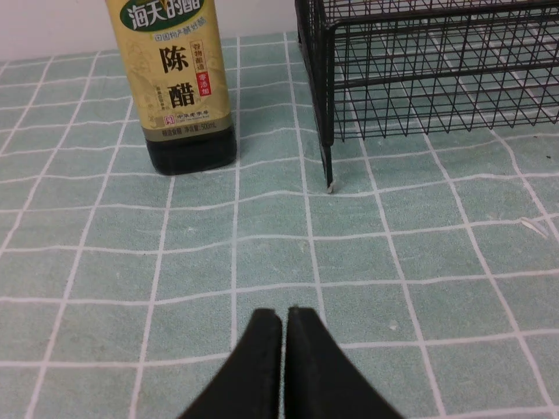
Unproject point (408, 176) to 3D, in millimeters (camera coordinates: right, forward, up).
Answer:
(90, 369, 23)

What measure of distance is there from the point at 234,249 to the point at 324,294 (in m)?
0.065

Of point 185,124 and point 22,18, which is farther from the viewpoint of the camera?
point 22,18

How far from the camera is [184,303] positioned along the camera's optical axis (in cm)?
29.5

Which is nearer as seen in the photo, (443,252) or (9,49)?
(443,252)

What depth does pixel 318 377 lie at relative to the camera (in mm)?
84

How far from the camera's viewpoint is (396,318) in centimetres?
28.0

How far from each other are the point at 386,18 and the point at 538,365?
191 mm

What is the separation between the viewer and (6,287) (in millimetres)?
310

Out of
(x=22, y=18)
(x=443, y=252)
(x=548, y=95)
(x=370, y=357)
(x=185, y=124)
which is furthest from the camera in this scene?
(x=22, y=18)

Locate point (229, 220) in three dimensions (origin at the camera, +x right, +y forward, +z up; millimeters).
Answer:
(-33, 345, -7)

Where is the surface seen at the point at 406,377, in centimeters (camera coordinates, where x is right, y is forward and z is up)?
(6.1, 25.3, -8.1)

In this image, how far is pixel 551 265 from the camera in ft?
0.987

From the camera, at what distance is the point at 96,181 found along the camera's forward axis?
1.262ft

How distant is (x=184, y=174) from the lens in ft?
1.265

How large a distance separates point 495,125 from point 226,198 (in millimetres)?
212

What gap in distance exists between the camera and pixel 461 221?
0.332m

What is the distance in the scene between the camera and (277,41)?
21.33 inches

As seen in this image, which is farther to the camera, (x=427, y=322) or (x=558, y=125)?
(x=558, y=125)

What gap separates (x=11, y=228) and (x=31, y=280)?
0.183ft

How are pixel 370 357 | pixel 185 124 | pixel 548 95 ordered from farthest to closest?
pixel 548 95, pixel 185 124, pixel 370 357

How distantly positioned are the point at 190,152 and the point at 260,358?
30.2 centimetres

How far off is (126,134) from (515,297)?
31.2cm
